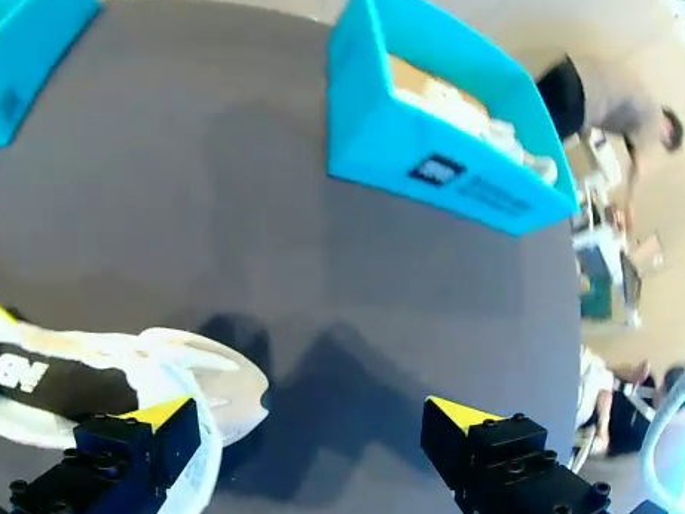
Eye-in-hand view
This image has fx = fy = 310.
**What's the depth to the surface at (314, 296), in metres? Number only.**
0.311

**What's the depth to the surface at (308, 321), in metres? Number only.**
0.303

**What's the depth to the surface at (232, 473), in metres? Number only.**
0.231

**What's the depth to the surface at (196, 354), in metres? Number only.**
0.202

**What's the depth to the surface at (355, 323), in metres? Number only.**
0.325

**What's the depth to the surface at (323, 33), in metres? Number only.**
0.433

